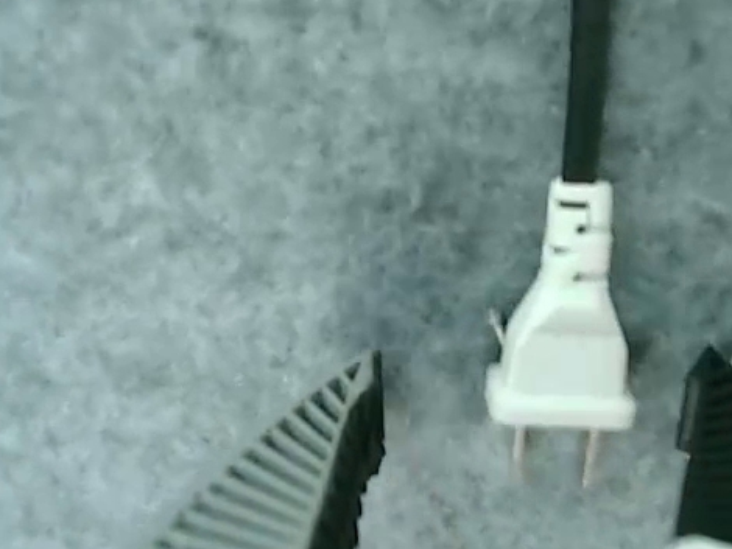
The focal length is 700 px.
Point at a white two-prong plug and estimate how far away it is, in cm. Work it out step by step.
Location: (559, 374)
Edges: (500, 339), (619, 326)
Size in the image = √((619 - 500)² + (339 - 326)²) = 120 px
True size ≈ 2.0 cm
Depth = focal length × true size / size in the image = 700 × 2.0 / 120 = 11.7 cm
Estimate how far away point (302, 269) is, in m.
0.116
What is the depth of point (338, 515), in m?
0.094
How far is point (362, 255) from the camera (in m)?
0.115
